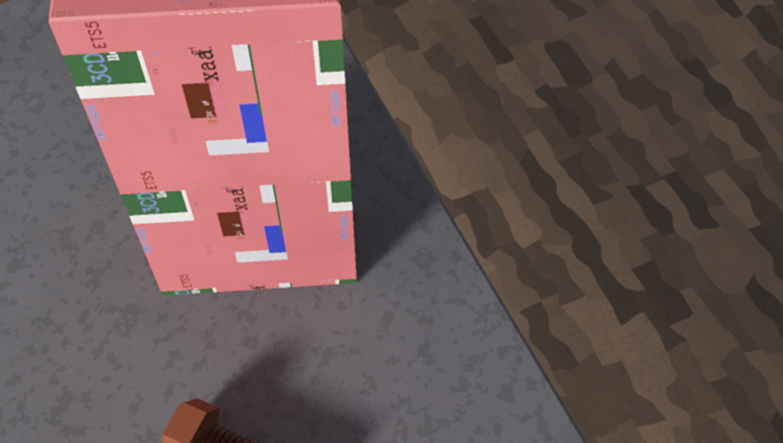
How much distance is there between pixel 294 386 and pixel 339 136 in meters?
0.124

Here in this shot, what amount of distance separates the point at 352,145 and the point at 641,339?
2.787 ft

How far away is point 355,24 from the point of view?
59.67 inches

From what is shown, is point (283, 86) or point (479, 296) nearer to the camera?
point (283, 86)

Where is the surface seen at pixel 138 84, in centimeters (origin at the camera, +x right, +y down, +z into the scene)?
(-8.0, -4.3, 33.0)

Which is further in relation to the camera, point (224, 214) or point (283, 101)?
point (224, 214)

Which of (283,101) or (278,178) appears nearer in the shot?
(283,101)

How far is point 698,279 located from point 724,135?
0.756ft

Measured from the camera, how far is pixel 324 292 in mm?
458

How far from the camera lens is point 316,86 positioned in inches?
13.30

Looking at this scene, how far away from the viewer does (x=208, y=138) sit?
1.175ft

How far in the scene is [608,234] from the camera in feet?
4.387

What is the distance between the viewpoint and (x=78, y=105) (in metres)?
0.509

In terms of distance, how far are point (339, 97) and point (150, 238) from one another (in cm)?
11.5

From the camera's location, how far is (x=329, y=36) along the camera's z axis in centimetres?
31.7

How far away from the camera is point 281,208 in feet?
1.314

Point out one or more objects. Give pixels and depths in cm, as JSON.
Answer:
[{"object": "box", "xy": [221, 134], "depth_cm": 35.6}]

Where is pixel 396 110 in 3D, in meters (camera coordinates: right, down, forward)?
(0.007, -0.153, 1.437)
